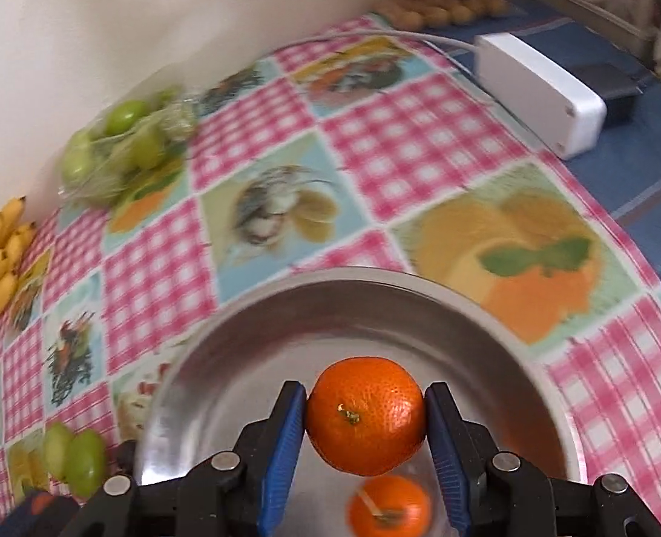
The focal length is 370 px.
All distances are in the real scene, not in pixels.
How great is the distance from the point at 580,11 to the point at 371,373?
49.6cm

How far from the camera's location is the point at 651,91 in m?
0.217

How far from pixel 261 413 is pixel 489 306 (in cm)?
14.5

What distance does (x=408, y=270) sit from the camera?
218 millimetres

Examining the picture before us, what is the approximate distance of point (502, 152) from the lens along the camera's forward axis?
235mm

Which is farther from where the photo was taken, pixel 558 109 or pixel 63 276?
pixel 63 276

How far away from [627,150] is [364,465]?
0.277 m

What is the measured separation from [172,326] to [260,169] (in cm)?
14.5

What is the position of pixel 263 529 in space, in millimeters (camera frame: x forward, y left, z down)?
(58, 14, 49)

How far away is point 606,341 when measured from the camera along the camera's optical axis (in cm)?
15.7

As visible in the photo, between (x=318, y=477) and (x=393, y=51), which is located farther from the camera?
(x=393, y=51)

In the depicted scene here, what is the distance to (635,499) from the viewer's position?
0.046m

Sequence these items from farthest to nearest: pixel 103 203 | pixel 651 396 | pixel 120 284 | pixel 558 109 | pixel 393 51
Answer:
pixel 103 203 > pixel 393 51 > pixel 120 284 > pixel 558 109 > pixel 651 396

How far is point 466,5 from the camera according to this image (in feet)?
1.069

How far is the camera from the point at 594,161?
0.208m

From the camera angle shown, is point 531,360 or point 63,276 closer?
point 531,360

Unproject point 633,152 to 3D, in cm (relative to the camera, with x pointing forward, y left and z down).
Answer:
(20.0, -22.2, -9.2)

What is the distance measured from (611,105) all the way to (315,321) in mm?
259

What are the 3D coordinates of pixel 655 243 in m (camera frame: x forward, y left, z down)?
(0.168, -0.202, -0.020)

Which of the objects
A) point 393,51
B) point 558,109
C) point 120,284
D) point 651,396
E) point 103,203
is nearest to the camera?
point 651,396

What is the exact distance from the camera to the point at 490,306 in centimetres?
19.1

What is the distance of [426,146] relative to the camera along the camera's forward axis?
0.849 feet

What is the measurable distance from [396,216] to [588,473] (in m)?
0.192
